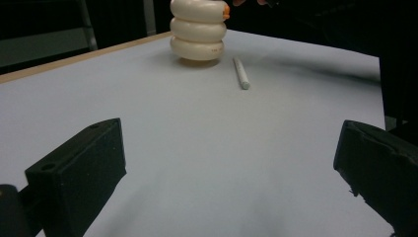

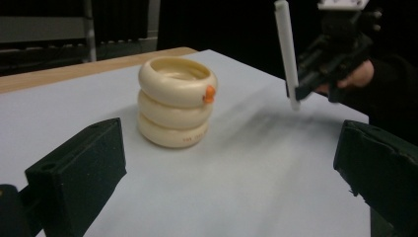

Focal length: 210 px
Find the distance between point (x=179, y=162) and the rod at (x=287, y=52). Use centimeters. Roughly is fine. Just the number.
18
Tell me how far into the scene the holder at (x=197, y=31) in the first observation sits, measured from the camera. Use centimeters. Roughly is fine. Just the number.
36
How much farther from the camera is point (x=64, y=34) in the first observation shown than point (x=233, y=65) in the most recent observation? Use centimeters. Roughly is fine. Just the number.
92
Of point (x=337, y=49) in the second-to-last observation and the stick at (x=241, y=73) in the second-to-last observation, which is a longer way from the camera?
point (x=337, y=49) in the second-to-last observation
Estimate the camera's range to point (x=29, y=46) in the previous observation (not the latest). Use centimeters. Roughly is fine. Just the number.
143
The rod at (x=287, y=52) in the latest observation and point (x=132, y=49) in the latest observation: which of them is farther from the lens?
point (x=132, y=49) in the latest observation
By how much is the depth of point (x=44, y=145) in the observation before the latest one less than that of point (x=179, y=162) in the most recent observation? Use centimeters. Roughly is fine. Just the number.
6
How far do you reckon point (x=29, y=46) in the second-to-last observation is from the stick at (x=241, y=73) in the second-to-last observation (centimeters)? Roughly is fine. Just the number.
169
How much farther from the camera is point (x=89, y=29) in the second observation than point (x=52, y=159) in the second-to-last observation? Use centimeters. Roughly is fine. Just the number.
154
